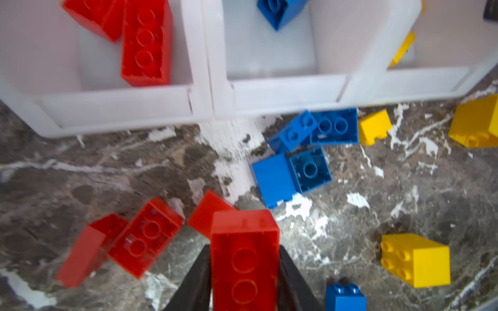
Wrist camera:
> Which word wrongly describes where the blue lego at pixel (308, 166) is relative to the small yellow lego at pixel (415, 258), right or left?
right
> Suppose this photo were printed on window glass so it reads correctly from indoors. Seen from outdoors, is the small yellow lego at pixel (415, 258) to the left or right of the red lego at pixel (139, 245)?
left
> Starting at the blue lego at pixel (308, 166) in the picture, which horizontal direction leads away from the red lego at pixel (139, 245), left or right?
right
